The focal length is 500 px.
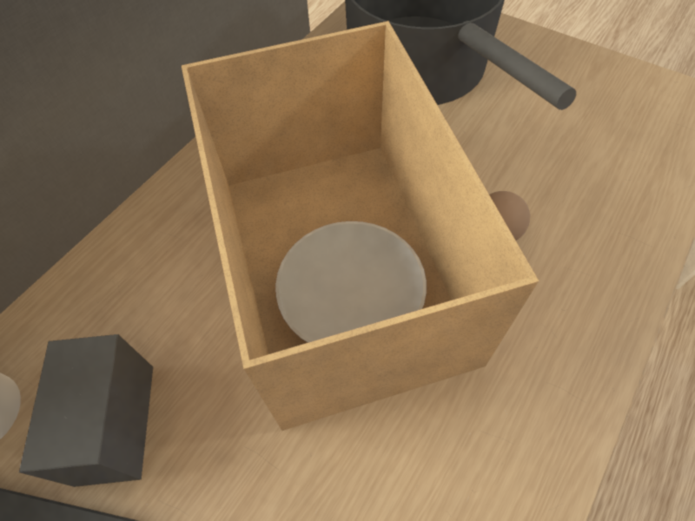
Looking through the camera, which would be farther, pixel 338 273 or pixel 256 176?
pixel 256 176

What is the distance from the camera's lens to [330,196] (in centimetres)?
58.7

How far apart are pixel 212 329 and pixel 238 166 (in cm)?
19.2

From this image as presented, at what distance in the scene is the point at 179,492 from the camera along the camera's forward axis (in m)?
0.430

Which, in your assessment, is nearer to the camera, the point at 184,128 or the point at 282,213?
the point at 282,213

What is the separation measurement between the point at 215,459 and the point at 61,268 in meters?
0.279

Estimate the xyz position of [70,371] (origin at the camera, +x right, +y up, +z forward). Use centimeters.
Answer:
(-22.1, -8.9, 40.1)

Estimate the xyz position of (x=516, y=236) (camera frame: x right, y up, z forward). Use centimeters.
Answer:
(17.4, 2.5, 51.7)

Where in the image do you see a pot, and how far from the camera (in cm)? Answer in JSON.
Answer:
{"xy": [451, 49], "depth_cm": 59.1}

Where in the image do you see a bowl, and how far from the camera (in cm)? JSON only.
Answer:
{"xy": [347, 280], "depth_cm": 52.4}

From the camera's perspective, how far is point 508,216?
1.659 feet

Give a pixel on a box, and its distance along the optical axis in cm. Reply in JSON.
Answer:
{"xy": [89, 413], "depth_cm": 38.3}

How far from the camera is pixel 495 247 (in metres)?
0.376

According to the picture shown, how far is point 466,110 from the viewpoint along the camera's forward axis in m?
0.658

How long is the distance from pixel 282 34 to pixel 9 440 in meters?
0.809

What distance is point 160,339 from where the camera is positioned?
0.503 metres

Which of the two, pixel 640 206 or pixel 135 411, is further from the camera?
pixel 640 206

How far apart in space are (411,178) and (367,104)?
10.1 cm

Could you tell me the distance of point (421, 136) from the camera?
18.40 inches

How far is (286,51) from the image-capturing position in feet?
1.553
